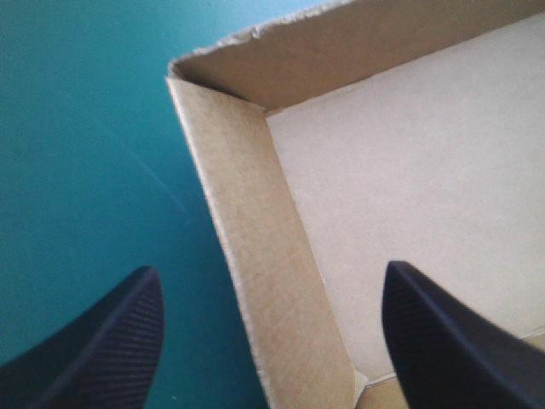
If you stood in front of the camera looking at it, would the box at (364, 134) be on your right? No.
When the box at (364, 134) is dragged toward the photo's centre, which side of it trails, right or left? Right.
